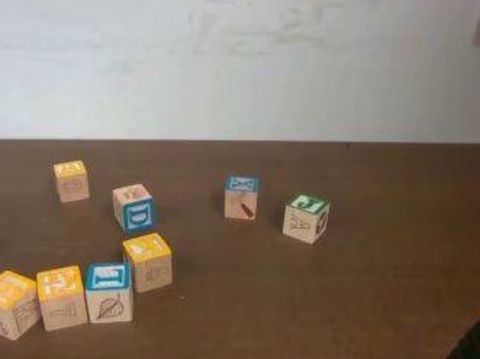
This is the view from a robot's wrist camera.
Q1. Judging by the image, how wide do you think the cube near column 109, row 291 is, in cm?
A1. Roughly 3.1cm.

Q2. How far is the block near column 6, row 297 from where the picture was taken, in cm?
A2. The camera is 31.8cm from the block near column 6, row 297.

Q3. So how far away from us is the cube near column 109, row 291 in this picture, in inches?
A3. The camera is 12.8in from the cube near column 109, row 291.

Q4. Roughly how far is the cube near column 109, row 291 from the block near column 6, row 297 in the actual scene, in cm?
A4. It's about 6.9cm.

